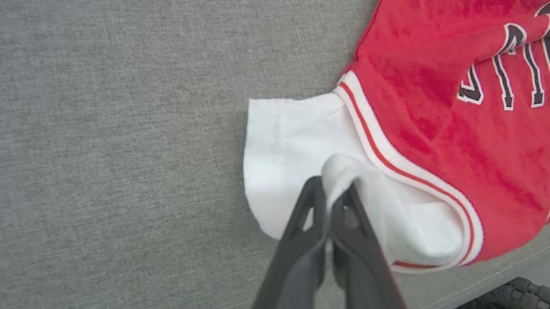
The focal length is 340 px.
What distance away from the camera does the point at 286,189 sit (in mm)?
159

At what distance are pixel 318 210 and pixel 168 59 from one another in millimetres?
118

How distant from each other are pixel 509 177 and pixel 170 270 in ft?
0.643

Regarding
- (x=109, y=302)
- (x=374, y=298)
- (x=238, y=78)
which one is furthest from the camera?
(x=238, y=78)

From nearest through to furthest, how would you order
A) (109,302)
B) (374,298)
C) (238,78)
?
(374,298) < (109,302) < (238,78)

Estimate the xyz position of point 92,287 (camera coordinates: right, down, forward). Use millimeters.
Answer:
(-75, 55, 147)

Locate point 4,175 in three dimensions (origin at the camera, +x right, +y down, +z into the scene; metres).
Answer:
(-0.107, 0.009, 0.144)

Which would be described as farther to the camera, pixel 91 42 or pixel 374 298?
pixel 91 42

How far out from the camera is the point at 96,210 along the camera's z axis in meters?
0.151

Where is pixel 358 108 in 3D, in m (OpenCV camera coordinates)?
(0.044, -0.024, 0.177)

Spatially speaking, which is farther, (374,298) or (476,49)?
(476,49)

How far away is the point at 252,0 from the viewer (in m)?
0.183

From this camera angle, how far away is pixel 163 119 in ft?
0.534

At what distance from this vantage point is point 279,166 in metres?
0.162

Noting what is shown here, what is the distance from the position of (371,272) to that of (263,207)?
9.3 cm

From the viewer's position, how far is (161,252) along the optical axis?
155 millimetres

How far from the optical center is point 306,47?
186 mm

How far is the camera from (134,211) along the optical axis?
154 millimetres

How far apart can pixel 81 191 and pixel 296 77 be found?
112mm

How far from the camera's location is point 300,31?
7.37 inches

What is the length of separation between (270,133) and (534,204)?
16.9cm

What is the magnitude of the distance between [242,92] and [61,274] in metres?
0.110

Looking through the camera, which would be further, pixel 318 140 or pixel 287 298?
pixel 318 140
